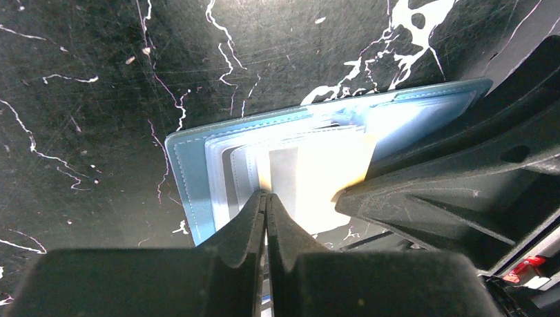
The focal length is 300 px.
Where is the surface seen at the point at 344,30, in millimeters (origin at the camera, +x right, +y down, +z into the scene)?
(22, -44, 104)

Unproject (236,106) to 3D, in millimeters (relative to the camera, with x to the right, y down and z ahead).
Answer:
(-16, -19, 111)

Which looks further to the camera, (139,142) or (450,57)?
(450,57)

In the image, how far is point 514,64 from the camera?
0.537 feet

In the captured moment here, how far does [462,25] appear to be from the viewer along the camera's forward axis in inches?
4.91

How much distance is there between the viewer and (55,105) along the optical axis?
0.08m

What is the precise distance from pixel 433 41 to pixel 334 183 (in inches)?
3.11

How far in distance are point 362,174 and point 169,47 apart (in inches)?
4.55

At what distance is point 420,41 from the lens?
0.12 m

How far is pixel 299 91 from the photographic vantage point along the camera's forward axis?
11.8 centimetres

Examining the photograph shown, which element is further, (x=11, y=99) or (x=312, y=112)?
(x=312, y=112)

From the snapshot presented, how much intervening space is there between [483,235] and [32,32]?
0.633 feet

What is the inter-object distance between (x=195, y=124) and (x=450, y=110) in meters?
0.13

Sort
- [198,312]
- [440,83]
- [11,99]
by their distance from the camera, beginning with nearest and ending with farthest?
1. [198,312]
2. [11,99]
3. [440,83]

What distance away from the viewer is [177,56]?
8.8 cm

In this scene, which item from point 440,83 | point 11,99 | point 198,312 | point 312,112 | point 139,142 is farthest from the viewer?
point 440,83

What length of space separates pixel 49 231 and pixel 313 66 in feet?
0.43

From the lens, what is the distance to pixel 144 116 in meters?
0.10

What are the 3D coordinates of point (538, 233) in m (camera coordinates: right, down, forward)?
(0.111, 0.032, 0.130)

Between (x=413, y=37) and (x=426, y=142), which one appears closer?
(x=413, y=37)

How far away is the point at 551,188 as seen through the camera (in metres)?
0.12

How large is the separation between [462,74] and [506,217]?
7.2 centimetres

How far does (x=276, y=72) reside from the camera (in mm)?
106
